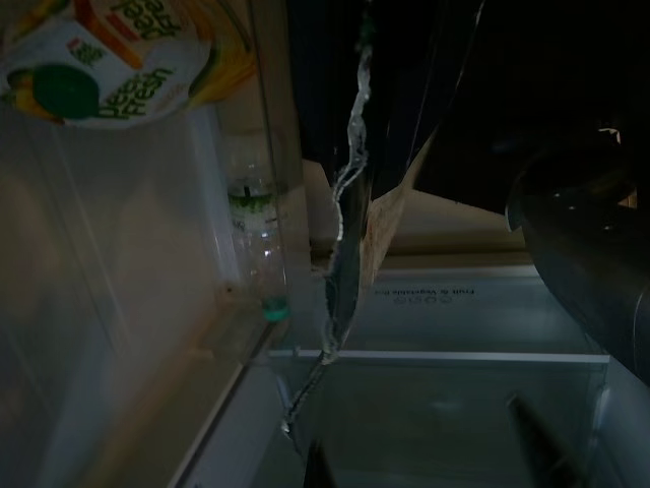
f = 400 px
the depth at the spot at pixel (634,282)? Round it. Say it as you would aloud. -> nine inches
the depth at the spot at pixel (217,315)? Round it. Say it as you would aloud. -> eighteen inches
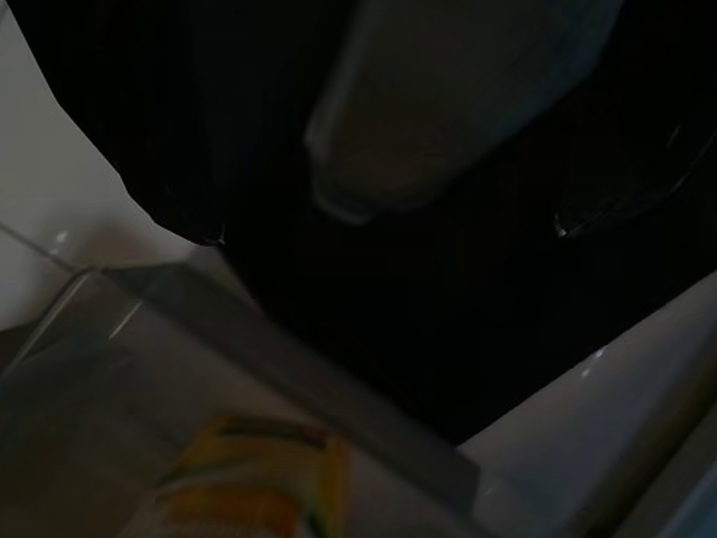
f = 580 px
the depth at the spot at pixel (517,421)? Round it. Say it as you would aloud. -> twenty-five inches
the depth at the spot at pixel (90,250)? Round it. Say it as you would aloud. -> twenty-five inches
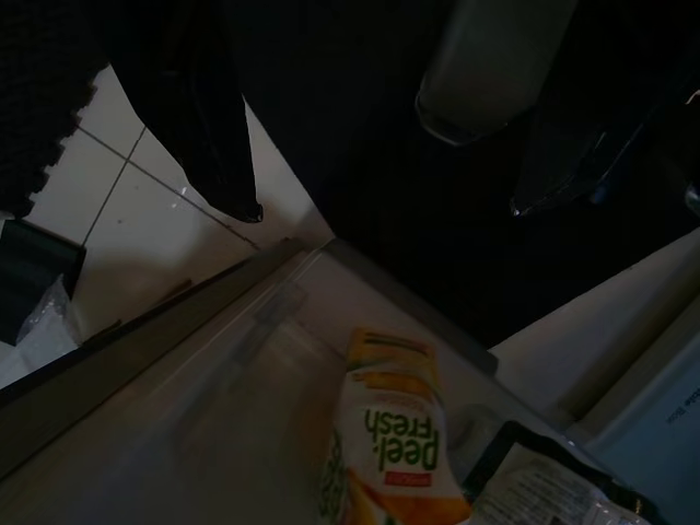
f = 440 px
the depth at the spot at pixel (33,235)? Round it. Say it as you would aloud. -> twenty-nine inches
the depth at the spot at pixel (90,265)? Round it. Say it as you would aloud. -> thirty inches
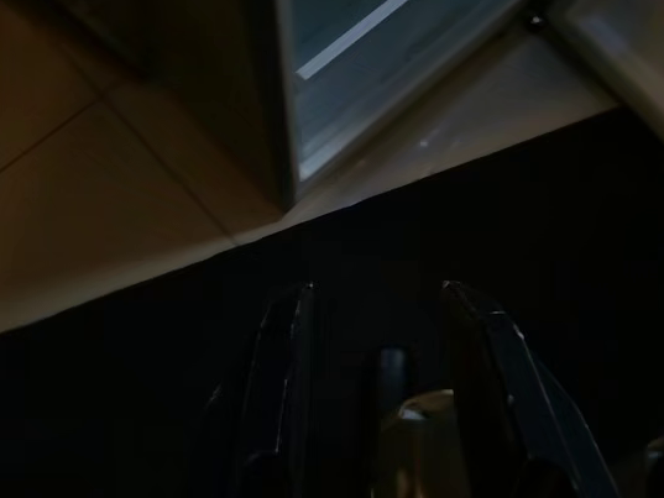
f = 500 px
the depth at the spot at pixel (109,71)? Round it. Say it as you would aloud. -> thirty-one inches
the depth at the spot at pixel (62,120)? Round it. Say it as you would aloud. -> thirty-one inches
